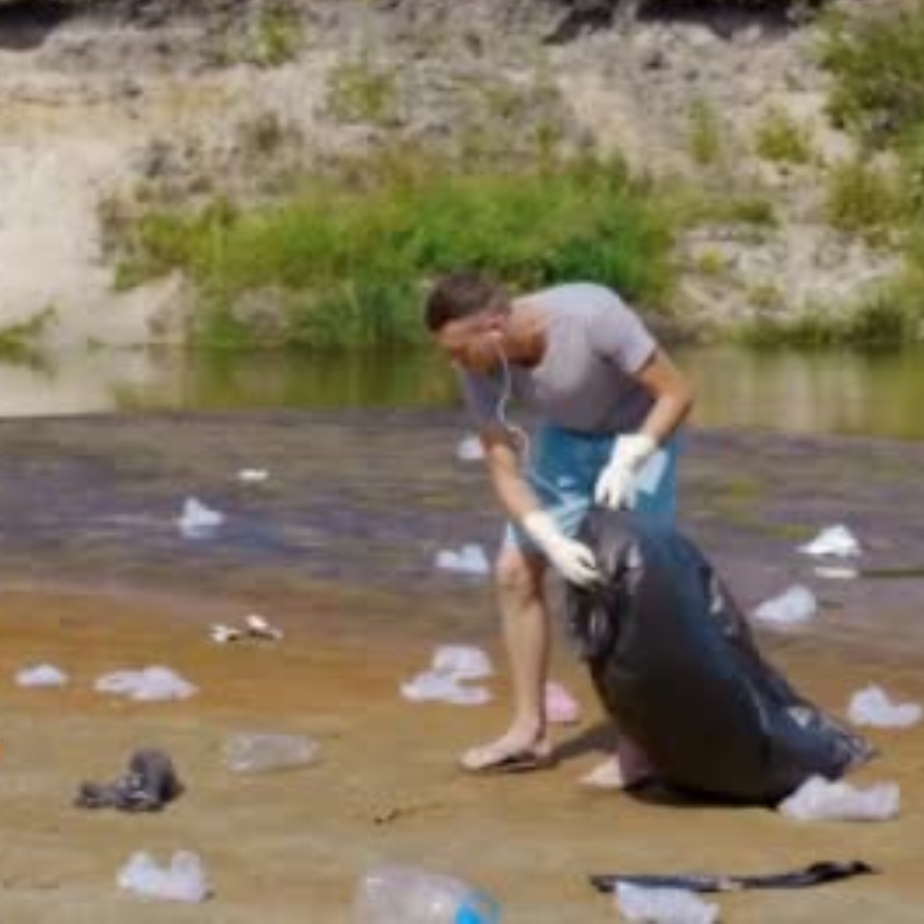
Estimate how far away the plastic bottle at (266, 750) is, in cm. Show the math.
Edge pixels: (224, 753), (321, 753)
Actual span ≈ 31.0 cm
Span in pixels = 321 − 224 = 97 px
Focal length ≈ 3260 px
Depth = focal length × actual span / span in pixels = 3260 × 31.0 / 97 = 1041.9 cm
